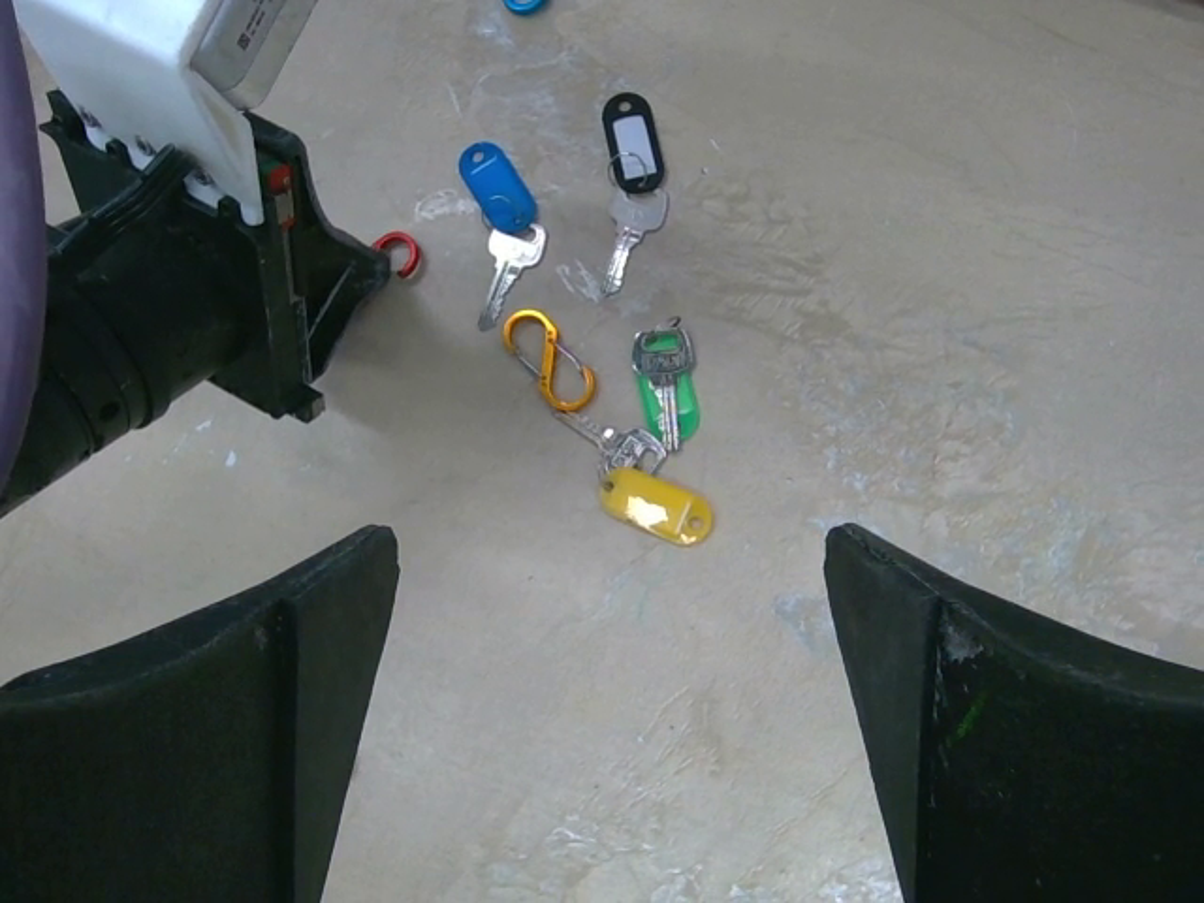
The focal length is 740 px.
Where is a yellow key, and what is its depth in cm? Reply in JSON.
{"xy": [649, 503], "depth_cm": 31.0}
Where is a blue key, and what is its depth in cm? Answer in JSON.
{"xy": [491, 177], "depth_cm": 33.3}
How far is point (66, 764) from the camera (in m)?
0.061
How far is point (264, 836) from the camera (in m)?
0.094
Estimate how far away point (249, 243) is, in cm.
20.9
